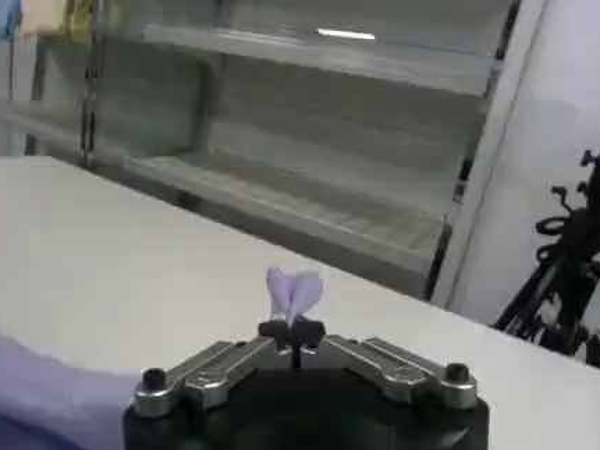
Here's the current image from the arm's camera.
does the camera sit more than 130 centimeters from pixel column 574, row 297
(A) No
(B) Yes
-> (A) No
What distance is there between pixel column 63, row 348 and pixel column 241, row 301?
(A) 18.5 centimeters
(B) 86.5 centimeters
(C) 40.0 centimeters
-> (A) 18.5 centimeters
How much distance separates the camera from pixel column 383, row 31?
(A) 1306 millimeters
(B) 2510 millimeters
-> (A) 1306 millimeters
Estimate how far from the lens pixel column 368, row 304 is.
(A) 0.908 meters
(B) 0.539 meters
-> (B) 0.539 meters
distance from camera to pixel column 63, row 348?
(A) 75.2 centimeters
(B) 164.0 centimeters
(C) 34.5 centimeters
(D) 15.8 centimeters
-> (C) 34.5 centimeters
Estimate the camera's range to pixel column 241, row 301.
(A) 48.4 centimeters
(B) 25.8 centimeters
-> (A) 48.4 centimeters
